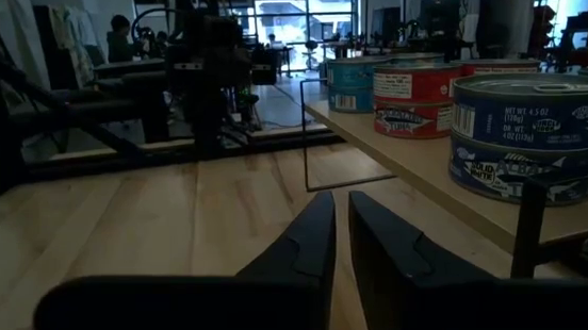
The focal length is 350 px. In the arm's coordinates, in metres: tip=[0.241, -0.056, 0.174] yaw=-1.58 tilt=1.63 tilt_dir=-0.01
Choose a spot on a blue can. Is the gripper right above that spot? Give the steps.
Blue can: pixel (491, 169)
Going straight down, the gripper lands: below the picture
Gap right in the picture ≈ 0.092 m
Gap up in the picture ≈ 0.086 m
Picture right, in the arm's axes = (cos(yaw), sin(yaw)) = (cos(-1.58), sin(-1.58)) = (-0.009, -1.000)
Picture up, in the arm's axes = (-sin(yaw), cos(yaw)) = (1.000, -0.009)
Move = gap right × picture right + gap up × picture up = 0.092 × (-0.009, -1.000) + 0.086 × (1.000, -0.009) = (0.085, -0.093) m
Goal = tip + move = (0.241, -0.056) + (0.085, -0.093) = (0.326, -0.149) m
Distance to move = √(0.085² + (-0.093)²) = 0.126 m
Lined up (within 0.02 m)? 0.126 ≥ 0.02, so no
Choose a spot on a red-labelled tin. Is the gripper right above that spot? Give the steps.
Red-labelled tin: pixel (415, 84)
Going straight down, the gripper lands: below the picture
Gap right in the picture ≈ 0.087 m
Gap up in the picture ≈ 0.219 m
Picture right, in the arm's axes = (cos(yaw), sin(yaw)) = (cos(-1.58), sin(-1.58)) = (-0.009, -1.000)
Picture up, in the arm's axes = (-sin(yaw), cos(yaw)) = (1.000, -0.009)
Move = gap right × picture right + gap up × picture up = 0.087 × (-0.009, -1.000) + 0.219 × (1.000, -0.009) = (0.218, -0.089) m
Goal = tip + move = (0.241, -0.056) + (0.218, -0.089) = (0.459, -0.145) m
Distance to move = √(0.218² + (-0.089)²) = 0.235 m
Lined up (within 0.02 m)? 0.235 ≥ 0.02, so no
